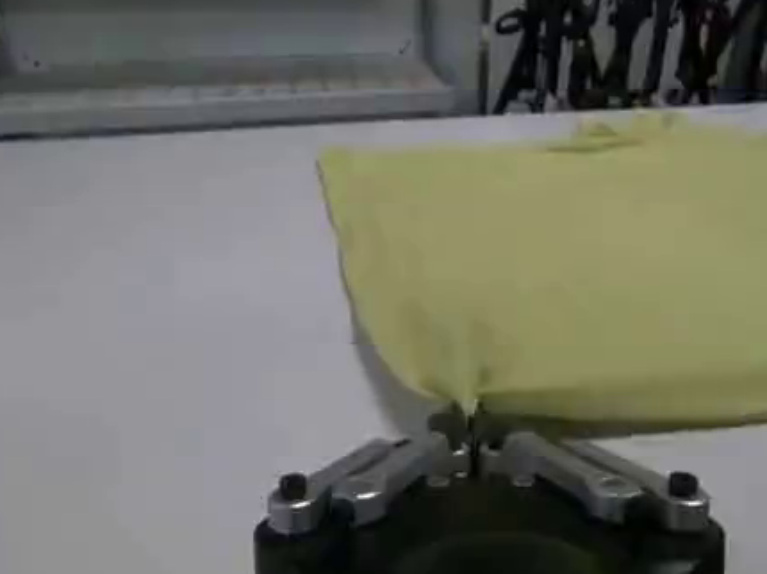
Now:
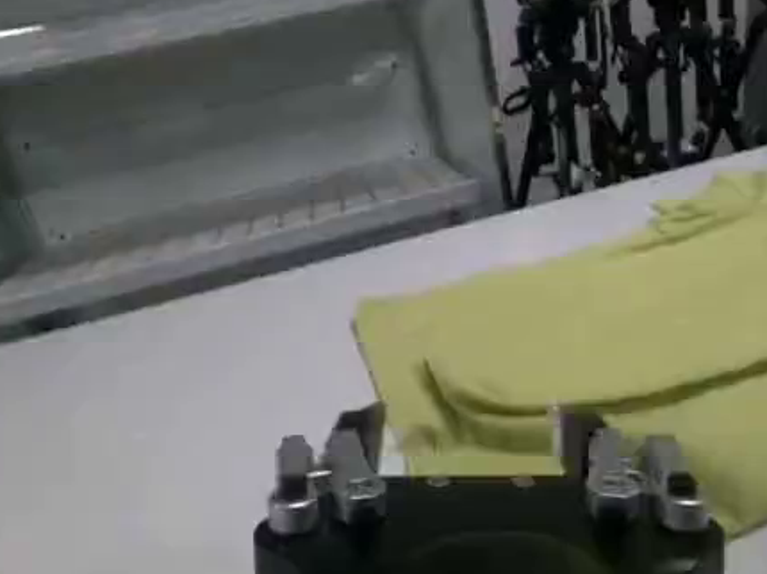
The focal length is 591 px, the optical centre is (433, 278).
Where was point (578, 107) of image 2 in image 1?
[565, 39]
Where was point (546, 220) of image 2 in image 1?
[502, 127]
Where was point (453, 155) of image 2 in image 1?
[439, 62]
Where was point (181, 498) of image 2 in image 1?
[158, 267]
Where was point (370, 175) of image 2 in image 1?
[355, 65]
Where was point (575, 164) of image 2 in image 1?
[551, 95]
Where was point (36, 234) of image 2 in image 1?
[9, 55]
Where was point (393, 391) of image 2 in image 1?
[340, 225]
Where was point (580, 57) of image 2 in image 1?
out of view
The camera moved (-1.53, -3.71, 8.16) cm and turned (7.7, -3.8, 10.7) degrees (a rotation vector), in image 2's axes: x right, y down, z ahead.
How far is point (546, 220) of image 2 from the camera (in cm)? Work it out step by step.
Match in image 1: (502, 127)
Lens distortion: small
With the camera's turn undone = (502, 127) rotated by (-7.7, 3.8, -10.7) degrees = (518, 194)
Disparity in x = 518 - 546 = -28 px
Pixels from centre = 518 - 433 = 85 px
Depth = (focal length * move right - pixels from centre * move ahead) / disparity = (591 * (-1.53) - 85 * 8.16) / (-28) = (-904.23 - 693.6) / (-28) = -1597.83 / (-28) = 57.1 cm
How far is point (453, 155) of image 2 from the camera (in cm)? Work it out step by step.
Match in image 1: (439, 62)
Lens distortion: small
With the camera's turn undone = (439, 62) rotated by (-7.7, 3.8, -10.7) degrees = (446, 147)
Disparity in y = 147 - 155 = -8 px, too small to triangulate
Depth by eye ≈ 118.9 cm
